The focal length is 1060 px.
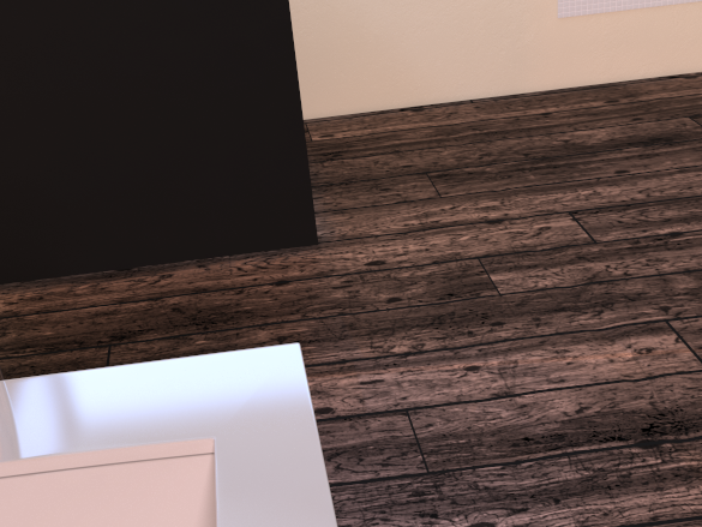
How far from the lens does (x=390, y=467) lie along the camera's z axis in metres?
1.94

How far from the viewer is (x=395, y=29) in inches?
146

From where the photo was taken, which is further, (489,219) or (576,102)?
(576,102)

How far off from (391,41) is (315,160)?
60cm

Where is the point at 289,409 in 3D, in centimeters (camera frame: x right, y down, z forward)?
(-5, 13, 92)

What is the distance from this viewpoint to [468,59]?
3.80 meters

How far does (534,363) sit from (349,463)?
1.60ft

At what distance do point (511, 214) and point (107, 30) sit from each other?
117cm

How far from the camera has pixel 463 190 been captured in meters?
3.09

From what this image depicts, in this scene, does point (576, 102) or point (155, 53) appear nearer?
point (155, 53)

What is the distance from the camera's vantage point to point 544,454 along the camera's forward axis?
194cm

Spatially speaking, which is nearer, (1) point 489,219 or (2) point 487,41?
(1) point 489,219

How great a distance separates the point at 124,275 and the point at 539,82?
1.84 m

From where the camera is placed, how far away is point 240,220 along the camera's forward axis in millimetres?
2756

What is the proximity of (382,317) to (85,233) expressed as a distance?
32.6 inches

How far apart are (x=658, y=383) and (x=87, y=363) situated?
121cm

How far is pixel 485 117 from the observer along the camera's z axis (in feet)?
12.1

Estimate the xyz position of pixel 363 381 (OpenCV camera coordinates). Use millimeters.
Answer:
(24, 243, 2202)

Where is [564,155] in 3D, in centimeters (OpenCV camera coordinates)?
(65, -33, 328)

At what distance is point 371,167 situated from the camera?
332cm

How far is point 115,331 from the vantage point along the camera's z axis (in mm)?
2469

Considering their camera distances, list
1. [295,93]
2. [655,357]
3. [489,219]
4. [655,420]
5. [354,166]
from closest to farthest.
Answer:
[655,420], [655,357], [295,93], [489,219], [354,166]

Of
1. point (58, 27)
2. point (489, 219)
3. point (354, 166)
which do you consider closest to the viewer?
point (58, 27)
